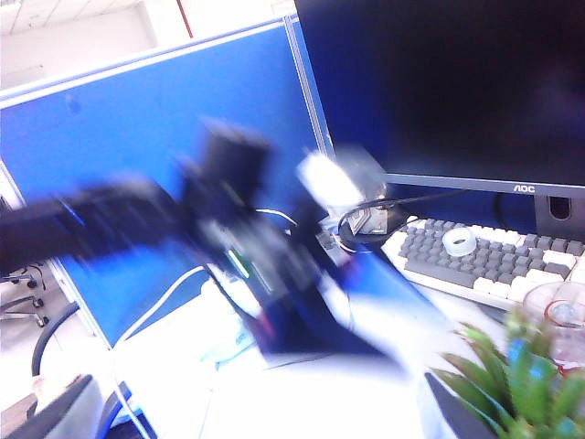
Of the surface at x=399, y=172 and the surface at x=173, y=30, which has the smaller depth? -> The surface at x=399, y=172.
Is the keyboard at pixel x=475, y=261 in front of the surface at x=12, y=364, as seen from the camera? -> Yep.
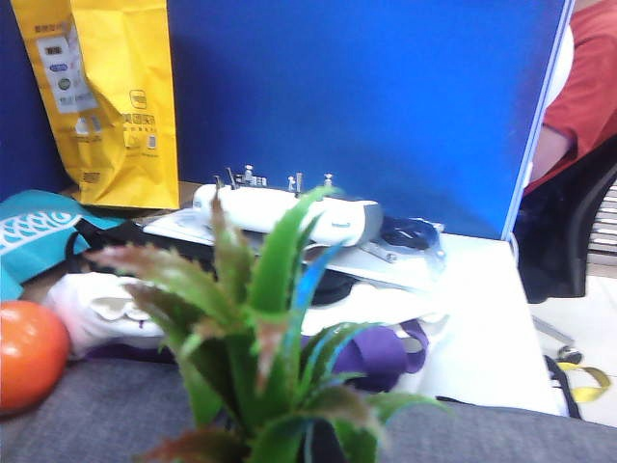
Of the gray felt at pixel x=88, y=416 and the surface at x=278, y=177, which has the smaller depth? -> The gray felt at pixel x=88, y=416.
Is the orange fruit at pixel x=24, y=352 in front of the surface at x=170, y=313, as seen from the camera? -> Nope.
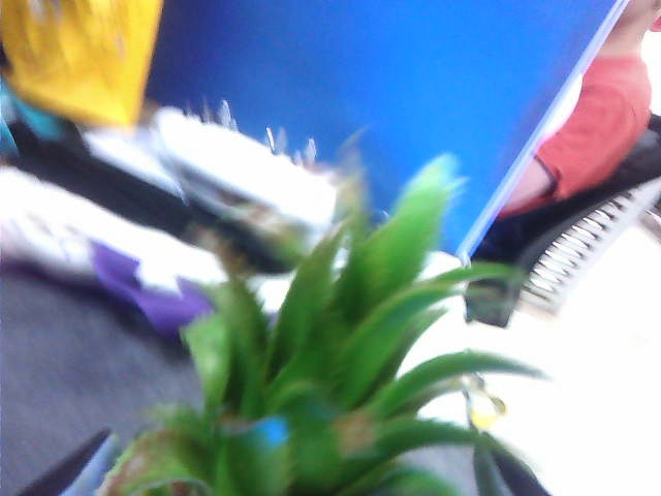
Of the surface at x=228, y=146 and the gray bag at pixel x=62, y=362, which has the smaller depth? -> The gray bag at pixel x=62, y=362.
Is the surface at x=318, y=130 in front of the surface at x=213, y=247, as seen from the camera? -> Nope.
